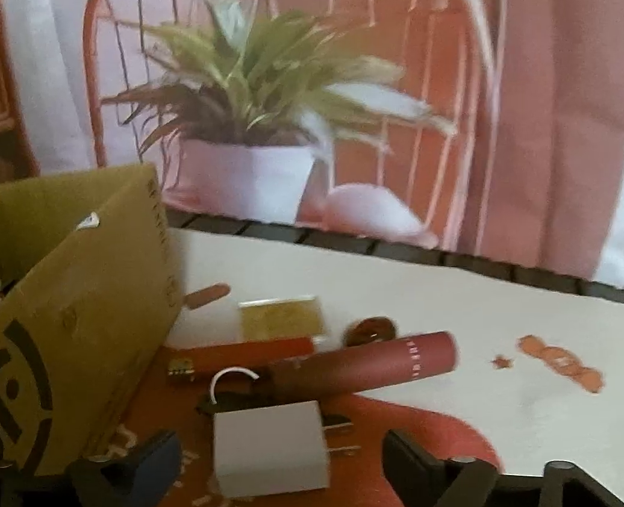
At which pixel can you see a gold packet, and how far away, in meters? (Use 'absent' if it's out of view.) x=282, y=318, 0.283 metres
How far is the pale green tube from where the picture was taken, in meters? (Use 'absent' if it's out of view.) absent
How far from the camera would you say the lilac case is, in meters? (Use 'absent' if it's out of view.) absent
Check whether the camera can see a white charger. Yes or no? Yes.
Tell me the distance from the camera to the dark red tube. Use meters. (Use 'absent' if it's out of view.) 0.216 metres.
